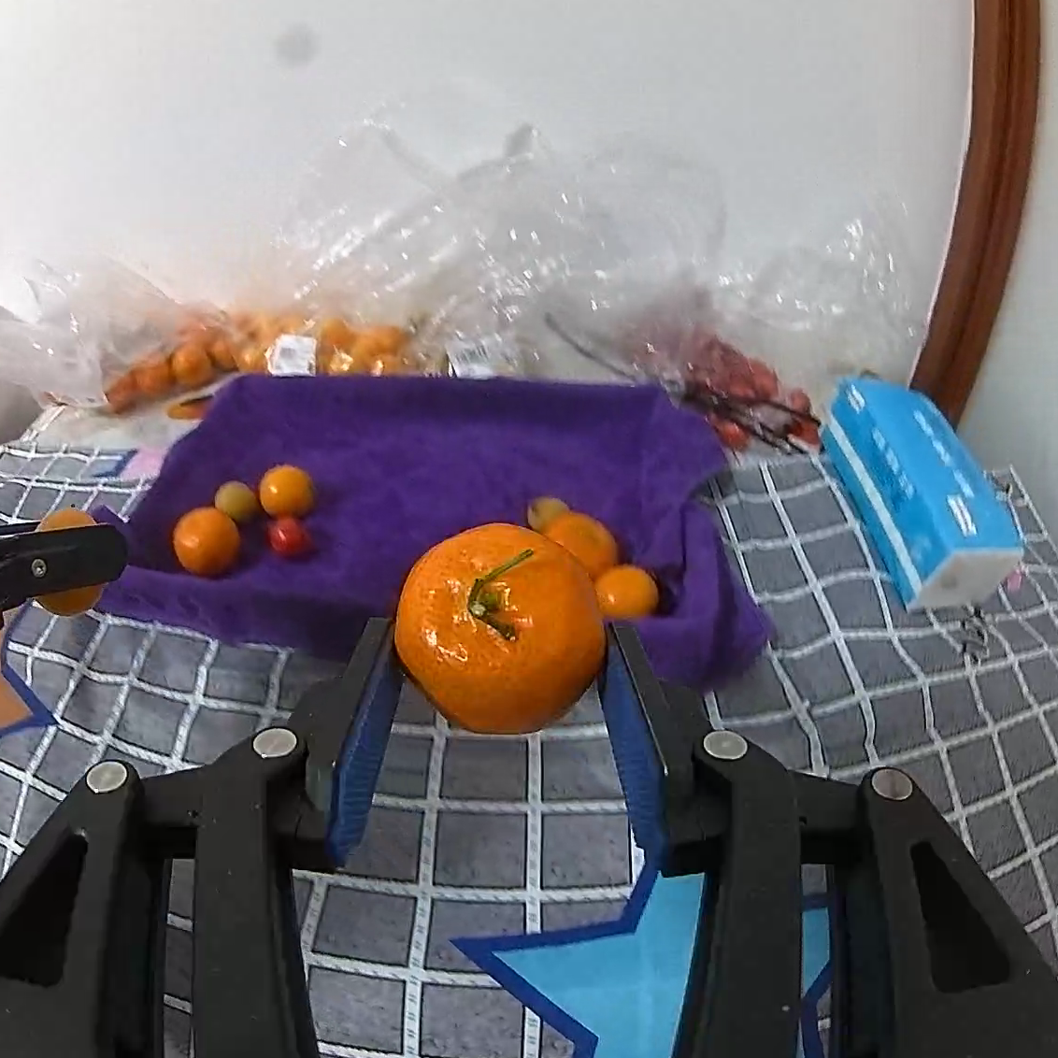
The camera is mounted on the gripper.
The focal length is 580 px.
**gripper aperture needed for the smooth orange at (507,652)?**
0.039 m

**How far does the purple towel at (413,463) sit from the pale blue tissue pack at (948,538)?**
0.336 m

